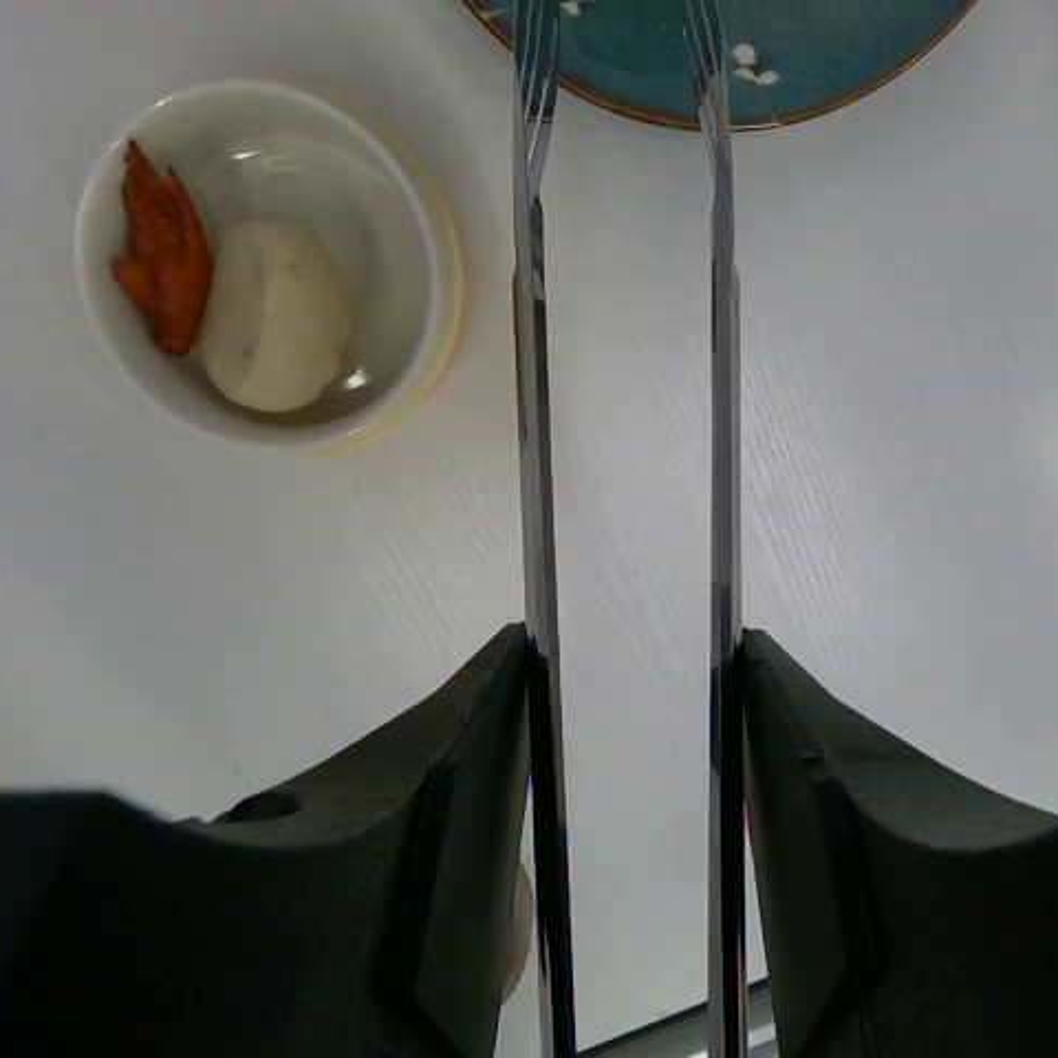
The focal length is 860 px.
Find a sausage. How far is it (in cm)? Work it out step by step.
Position in the image: (162, 243)
Edge pixels: (154, 339), (173, 173)
Size in pixels = sqrt((173 - 154)**2 + (339 - 173)**2) = 167 px
Actual size ~ 5.2 cm
Distance from the camera = focal length * actual size / size in pixels = 860 * 5.2 / 167 = 26.8 cm
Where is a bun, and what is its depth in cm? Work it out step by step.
Position in the image: (272, 316)
Edge pixels: (258, 412), (298, 229)
Size in pixels = sqrt((298 - 258)**2 + (412 - 229)**2) = 187 px
Actual size ~ 5.9 cm
Distance from the camera = focal length * actual size / size in pixels = 860 * 5.9 / 187 = 27.1 cm
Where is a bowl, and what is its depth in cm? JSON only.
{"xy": [417, 221], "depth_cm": 26.1}
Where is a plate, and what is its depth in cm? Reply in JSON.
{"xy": [827, 67], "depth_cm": 28.5}
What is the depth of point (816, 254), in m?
0.322
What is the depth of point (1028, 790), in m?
0.387
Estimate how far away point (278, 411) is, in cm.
27.9
